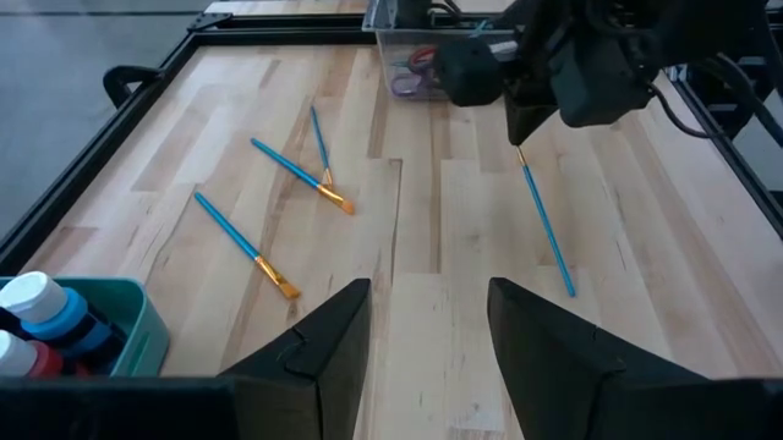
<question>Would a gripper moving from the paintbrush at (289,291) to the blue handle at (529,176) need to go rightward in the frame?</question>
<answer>yes</answer>
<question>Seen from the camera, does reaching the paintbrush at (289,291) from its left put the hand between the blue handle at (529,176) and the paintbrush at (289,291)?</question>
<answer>no</answer>
